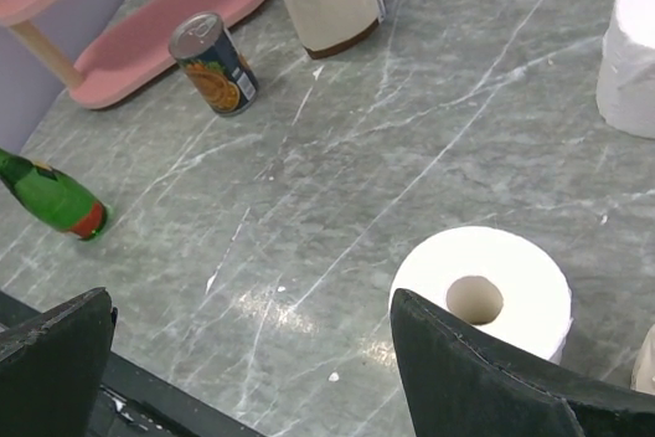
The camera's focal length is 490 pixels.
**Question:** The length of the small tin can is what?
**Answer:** 12.8 cm

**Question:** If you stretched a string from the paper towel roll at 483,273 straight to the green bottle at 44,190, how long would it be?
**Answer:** 49.1 cm

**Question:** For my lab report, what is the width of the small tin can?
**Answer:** 6.5 cm

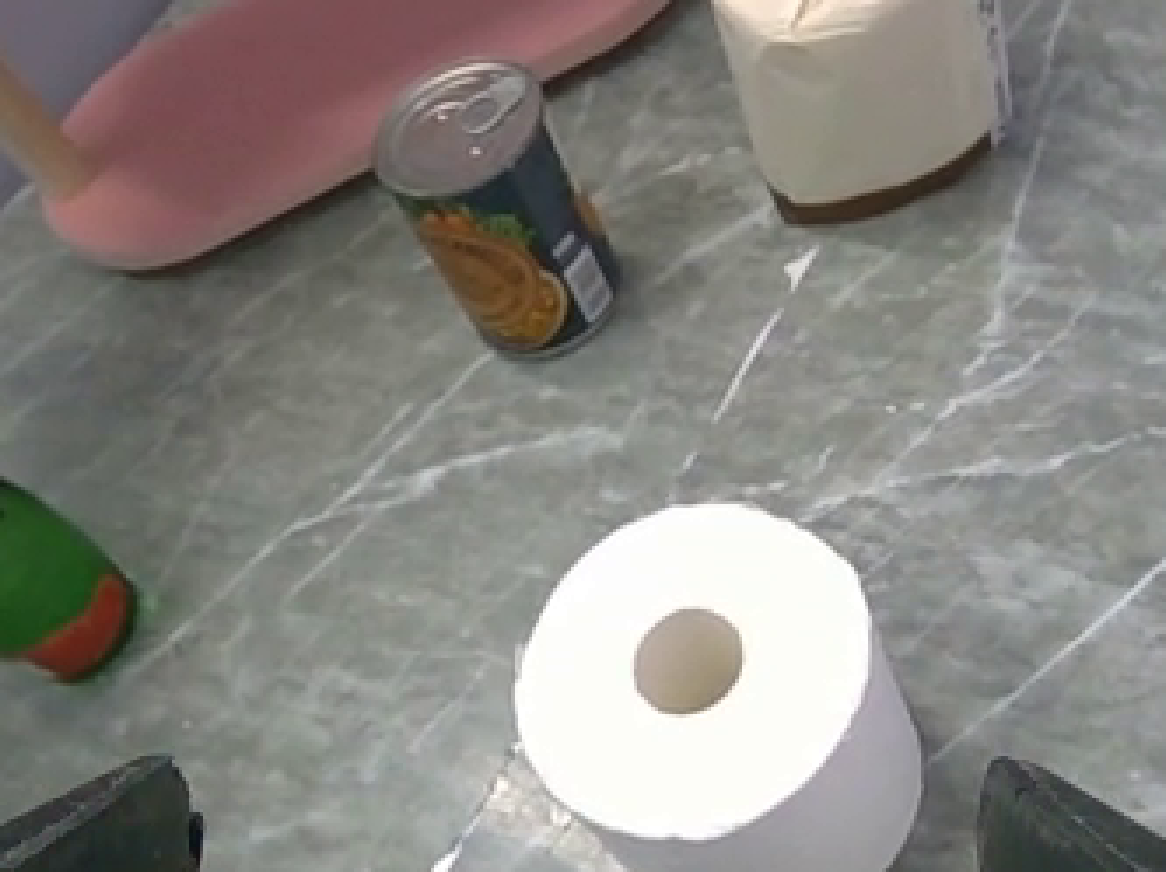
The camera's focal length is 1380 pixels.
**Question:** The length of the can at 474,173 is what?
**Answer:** 12.6 cm

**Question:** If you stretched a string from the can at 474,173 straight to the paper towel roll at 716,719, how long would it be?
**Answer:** 26.0 cm

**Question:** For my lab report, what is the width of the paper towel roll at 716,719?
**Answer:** 14.3 cm

